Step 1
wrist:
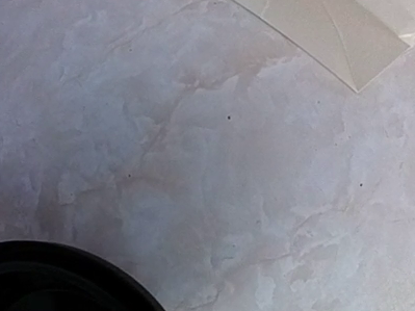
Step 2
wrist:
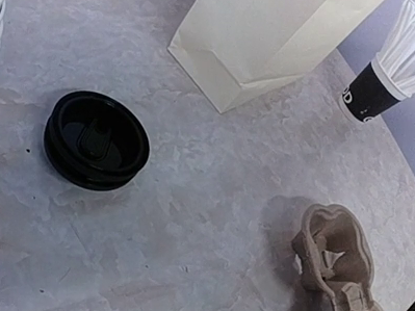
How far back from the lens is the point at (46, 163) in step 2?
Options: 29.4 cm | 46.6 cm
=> 29.4 cm
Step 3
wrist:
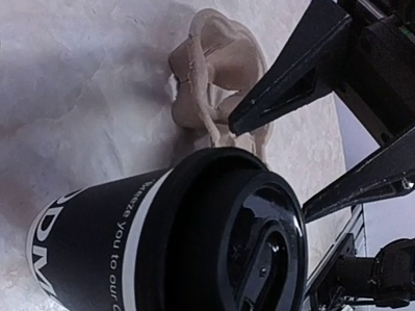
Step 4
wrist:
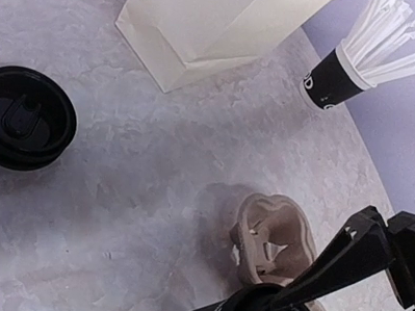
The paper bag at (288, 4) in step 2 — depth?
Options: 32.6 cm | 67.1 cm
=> 32.6 cm
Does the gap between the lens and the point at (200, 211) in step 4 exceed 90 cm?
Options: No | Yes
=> No
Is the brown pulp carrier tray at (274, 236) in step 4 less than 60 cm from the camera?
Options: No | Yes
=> Yes
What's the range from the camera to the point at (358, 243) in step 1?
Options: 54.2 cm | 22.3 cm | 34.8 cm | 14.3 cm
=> 14.3 cm
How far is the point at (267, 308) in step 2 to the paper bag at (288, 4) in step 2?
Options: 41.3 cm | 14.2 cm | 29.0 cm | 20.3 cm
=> 29.0 cm
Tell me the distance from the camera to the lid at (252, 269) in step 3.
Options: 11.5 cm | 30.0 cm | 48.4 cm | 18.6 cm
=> 11.5 cm
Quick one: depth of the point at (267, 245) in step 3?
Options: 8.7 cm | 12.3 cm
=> 12.3 cm
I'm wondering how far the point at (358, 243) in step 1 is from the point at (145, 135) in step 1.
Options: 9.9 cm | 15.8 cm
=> 9.9 cm
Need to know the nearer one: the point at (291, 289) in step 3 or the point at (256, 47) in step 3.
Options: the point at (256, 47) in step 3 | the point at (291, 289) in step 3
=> the point at (291, 289) in step 3
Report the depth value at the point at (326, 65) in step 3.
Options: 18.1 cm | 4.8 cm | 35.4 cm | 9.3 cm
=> 18.1 cm
